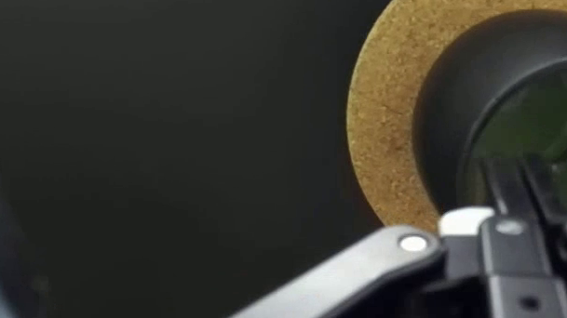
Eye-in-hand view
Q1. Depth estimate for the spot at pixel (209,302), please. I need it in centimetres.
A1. 38.7

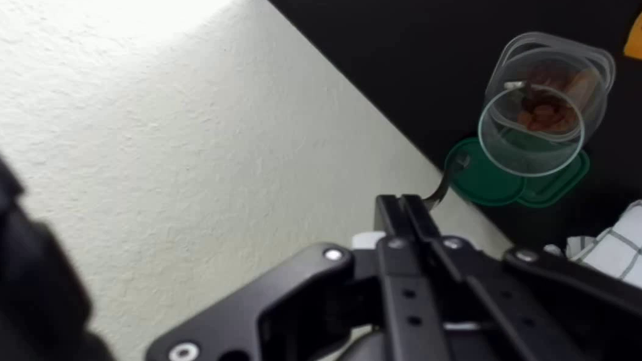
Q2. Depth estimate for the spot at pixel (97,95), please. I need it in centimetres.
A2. 32.5

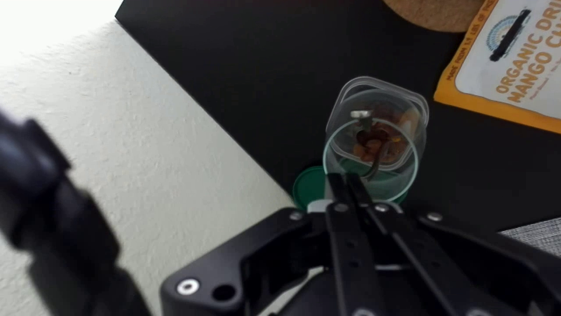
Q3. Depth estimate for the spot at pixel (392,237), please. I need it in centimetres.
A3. 10.2

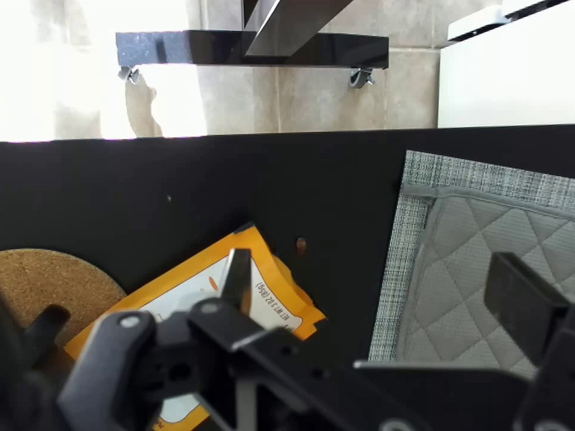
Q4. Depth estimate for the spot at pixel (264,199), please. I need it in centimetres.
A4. 40.5

